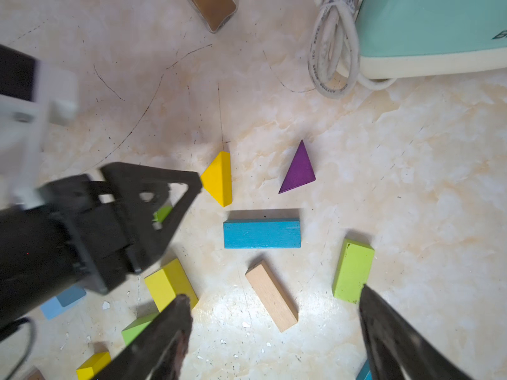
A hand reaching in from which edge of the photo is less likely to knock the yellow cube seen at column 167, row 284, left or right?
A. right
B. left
A.
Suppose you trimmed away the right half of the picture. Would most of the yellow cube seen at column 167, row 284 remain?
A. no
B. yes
B.
